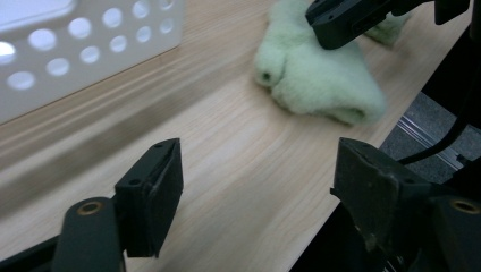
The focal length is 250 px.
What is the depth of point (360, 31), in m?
0.151
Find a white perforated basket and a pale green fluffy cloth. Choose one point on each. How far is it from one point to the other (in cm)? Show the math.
White perforated basket: at (85, 51), depth ≈ 11.5 cm
Pale green fluffy cloth: at (317, 79), depth ≈ 14.5 cm
Difference across the image ≈ 11.8 cm
Depth difference = 14.5 − 11.5 = 3.0 cm
Straight-line distance = √(difference across the image² + depth difference²) = √(11.8² + 3.0²) = 12.2 cm
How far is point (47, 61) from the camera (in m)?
0.106
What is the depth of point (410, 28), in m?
0.250
